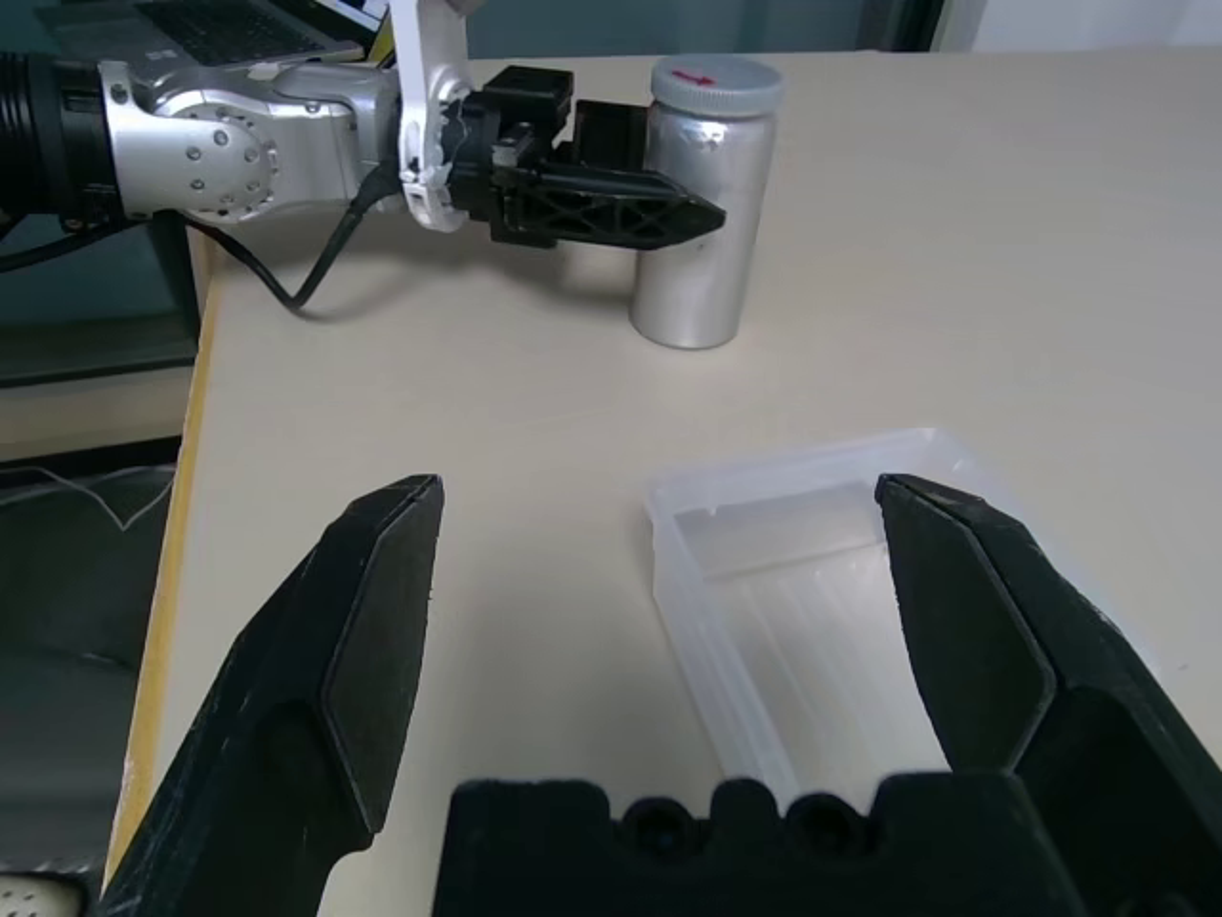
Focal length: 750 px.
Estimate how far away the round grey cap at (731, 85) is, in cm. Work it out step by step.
Actual size ~ 4.8 cm
Edges: (652, 85), (781, 85)
Size in pixels = 781 - 652 = 129 px
Depth = focal length * actual size / size in pixels = 750 * 4.8 / 129 = 27.9 cm
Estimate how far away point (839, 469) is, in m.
0.235
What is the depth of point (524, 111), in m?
0.290
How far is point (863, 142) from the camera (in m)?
0.579
